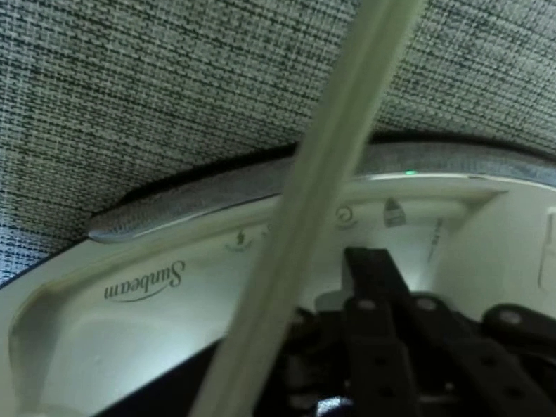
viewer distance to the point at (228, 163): 8 inches
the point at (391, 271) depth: 6 inches
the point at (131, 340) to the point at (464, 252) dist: 5 inches
